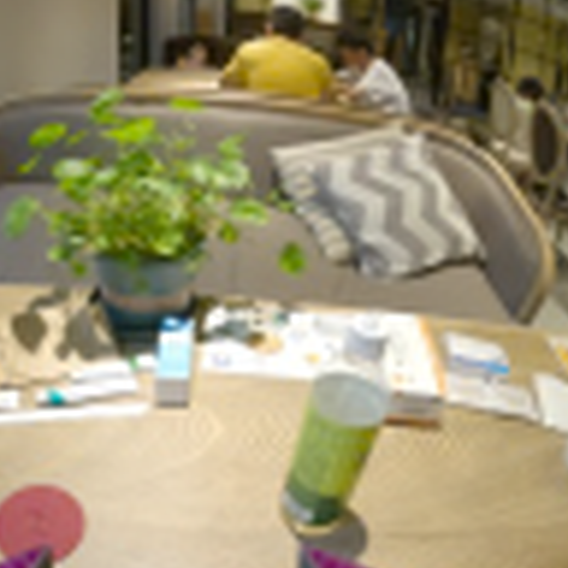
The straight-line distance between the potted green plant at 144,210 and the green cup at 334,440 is 33 cm.
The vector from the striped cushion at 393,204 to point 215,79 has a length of 176 cm.
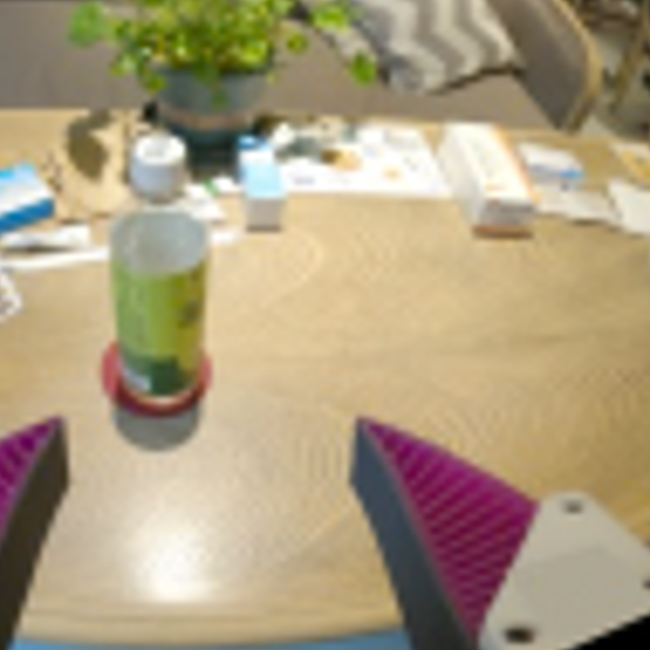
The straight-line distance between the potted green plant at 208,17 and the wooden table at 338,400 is 39 cm.
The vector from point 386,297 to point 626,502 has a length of 31 cm.
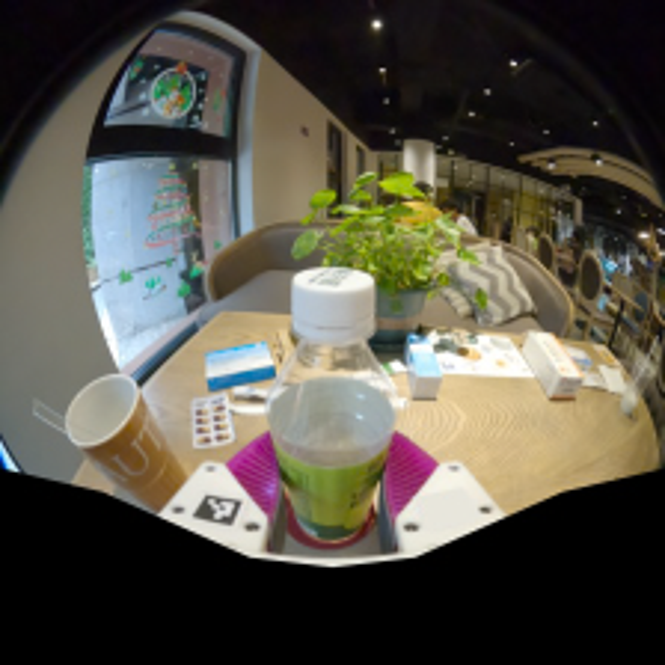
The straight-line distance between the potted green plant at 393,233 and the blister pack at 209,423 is 37 cm.
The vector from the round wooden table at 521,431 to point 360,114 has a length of 525 cm.
